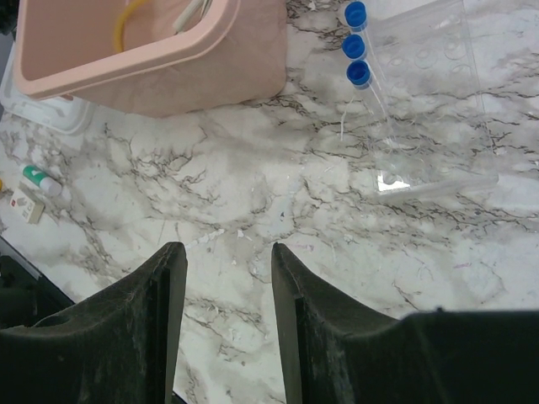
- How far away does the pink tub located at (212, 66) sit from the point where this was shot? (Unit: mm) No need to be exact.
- 252mm
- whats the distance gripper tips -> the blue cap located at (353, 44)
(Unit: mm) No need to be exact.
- 158mm
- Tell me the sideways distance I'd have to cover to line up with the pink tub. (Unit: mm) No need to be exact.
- left 14mm
